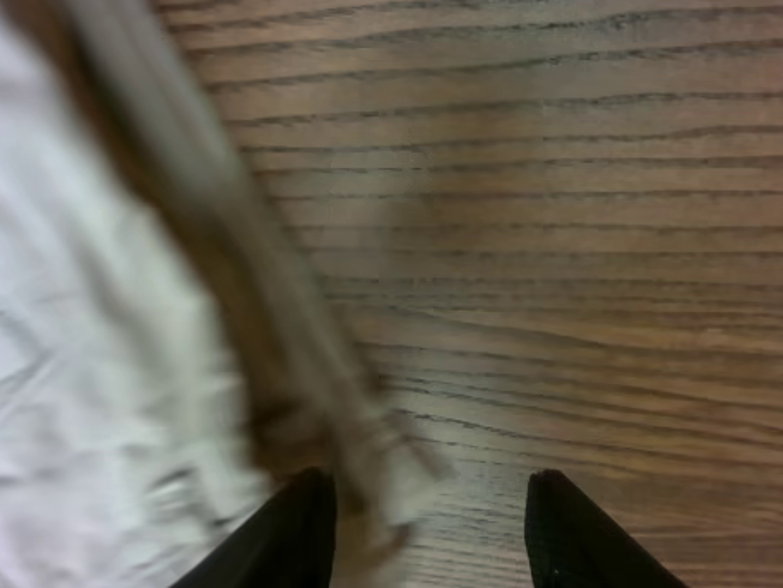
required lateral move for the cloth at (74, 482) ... Left.
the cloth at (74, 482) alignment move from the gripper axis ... Left: 0.128 m and down: 0.073 m.
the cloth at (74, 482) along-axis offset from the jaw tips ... 0.079 m.
